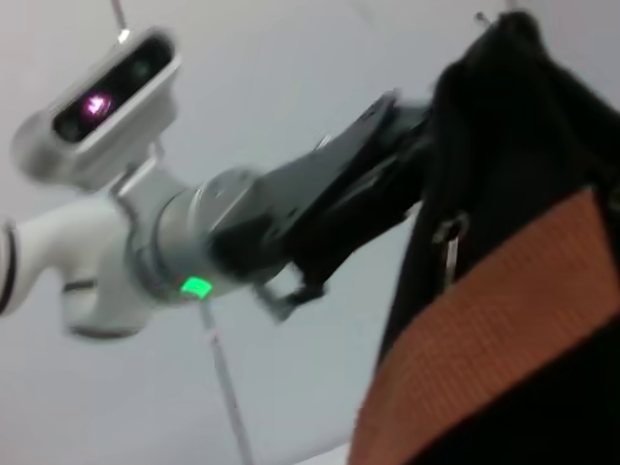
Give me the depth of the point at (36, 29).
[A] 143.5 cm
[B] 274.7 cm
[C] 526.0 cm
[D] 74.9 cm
[D]
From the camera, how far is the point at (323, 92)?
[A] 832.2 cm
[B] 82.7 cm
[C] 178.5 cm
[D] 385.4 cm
[B]
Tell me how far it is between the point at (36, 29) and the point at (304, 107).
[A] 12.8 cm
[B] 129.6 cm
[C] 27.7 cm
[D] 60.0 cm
[C]
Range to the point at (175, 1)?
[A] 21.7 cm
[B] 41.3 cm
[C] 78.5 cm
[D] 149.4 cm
[C]
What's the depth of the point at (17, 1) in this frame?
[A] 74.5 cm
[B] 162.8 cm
[A]
